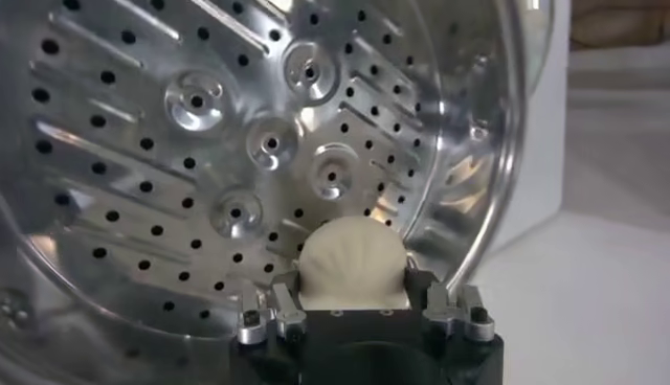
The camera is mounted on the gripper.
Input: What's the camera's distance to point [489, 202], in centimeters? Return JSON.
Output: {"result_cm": 25.0}
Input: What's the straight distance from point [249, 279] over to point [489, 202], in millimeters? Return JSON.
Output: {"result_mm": 186}
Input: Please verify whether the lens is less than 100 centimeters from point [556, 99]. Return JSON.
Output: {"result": true}
